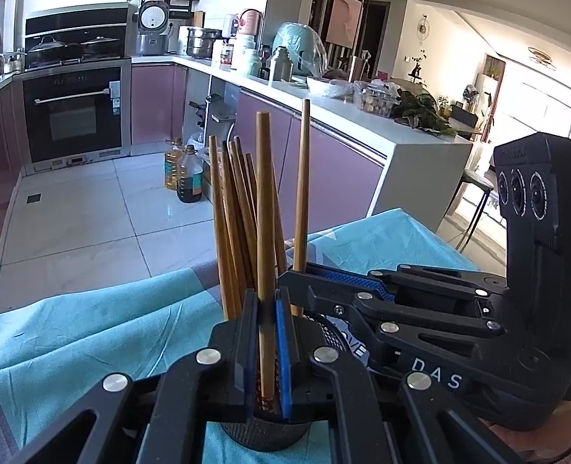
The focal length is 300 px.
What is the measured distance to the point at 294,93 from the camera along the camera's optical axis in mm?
968

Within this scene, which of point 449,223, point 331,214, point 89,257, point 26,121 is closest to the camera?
point 331,214

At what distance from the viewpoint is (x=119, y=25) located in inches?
63.26

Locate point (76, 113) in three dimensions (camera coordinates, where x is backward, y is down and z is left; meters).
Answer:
(-1.567, -0.791, 1.398)

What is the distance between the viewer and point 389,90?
0.958 metres

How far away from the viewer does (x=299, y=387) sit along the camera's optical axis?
7.0 centimetres

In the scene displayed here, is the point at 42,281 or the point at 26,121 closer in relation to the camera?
the point at 42,281

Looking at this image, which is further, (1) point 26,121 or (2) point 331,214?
(1) point 26,121

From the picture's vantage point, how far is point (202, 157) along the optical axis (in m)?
1.598

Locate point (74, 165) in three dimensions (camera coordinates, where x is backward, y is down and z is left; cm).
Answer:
(-176.4, -46.8, 151.2)

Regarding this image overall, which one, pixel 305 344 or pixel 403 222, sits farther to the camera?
pixel 403 222

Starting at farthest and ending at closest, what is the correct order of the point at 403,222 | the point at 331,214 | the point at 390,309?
1. the point at 331,214
2. the point at 403,222
3. the point at 390,309

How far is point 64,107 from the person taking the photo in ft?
4.868

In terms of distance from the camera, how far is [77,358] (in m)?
0.201

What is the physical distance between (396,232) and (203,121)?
1.494 meters

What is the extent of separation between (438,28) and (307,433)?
520.9 centimetres

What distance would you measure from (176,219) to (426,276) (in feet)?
5.067

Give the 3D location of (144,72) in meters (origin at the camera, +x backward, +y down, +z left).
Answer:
(-1.696, -1.088, 0.951)

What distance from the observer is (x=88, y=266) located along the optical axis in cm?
113.9

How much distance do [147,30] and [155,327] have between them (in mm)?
2355

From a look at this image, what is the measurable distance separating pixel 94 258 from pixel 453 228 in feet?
9.314

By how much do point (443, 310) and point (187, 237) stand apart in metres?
1.437

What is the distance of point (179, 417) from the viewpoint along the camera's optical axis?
0.053 m
